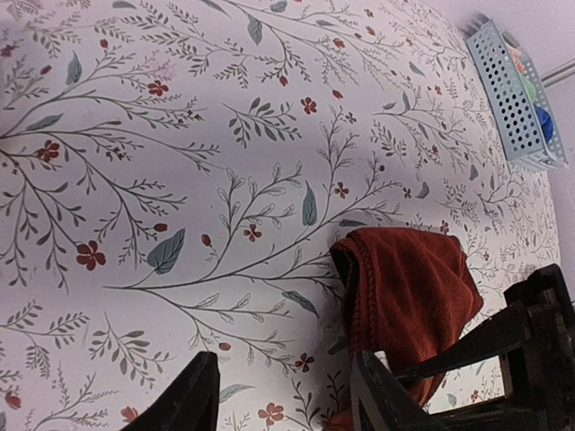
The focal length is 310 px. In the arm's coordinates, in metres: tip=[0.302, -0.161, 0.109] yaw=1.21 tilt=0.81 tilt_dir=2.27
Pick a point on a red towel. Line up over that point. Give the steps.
Red towel: at (411, 296)
Where the gripper would land: (213, 325)
Offset right in the picture: about 0.132 m
Offset up in the picture: about 0.016 m
Picture right, in the arm's axes = (cos(yaw), sin(yaw)) = (cos(1.21), sin(1.21)) = (0.353, 0.936)
Picture up, in the arm's axes = (-sin(yaw), cos(yaw)) = (-0.936, 0.353)
Move = offset right * picture right + offset up * picture up = 0.132 * (0.353, 0.936) + 0.016 * (-0.936, 0.353) = (0.032, 0.129) m
Target = tip + move = (0.302, -0.161) + (0.032, 0.129) = (0.334, -0.032) m
Distance to move = sqrt(0.032^2 + 0.129^2) = 0.133 m
Lined up before moving (within 0.02 m)? 0.133 >= 0.02, so no
